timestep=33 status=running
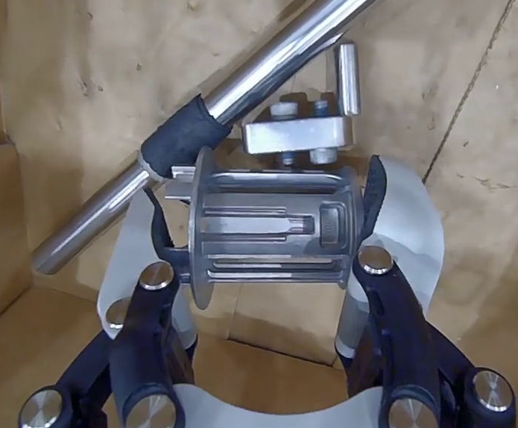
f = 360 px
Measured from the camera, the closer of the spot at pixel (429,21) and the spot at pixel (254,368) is the spot at pixel (429,21).
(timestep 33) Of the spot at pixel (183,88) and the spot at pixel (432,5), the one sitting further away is the spot at pixel (183,88).
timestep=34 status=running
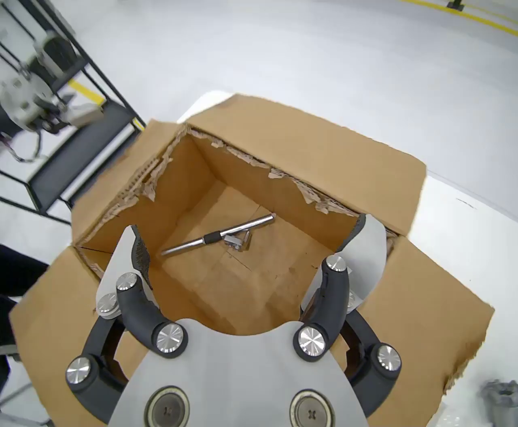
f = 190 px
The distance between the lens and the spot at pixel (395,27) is 1352 millimetres.
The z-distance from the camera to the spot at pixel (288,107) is 279 millimetres.
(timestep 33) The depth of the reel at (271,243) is 125 millimetres.
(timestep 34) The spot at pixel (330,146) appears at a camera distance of 233 millimetres.
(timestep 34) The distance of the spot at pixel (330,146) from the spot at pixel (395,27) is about 2139 millimetres.
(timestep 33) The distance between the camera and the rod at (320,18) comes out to 114 millimetres.
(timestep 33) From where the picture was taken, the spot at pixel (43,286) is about 221 millimetres away.
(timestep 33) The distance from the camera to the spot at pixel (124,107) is 157 millimetres.
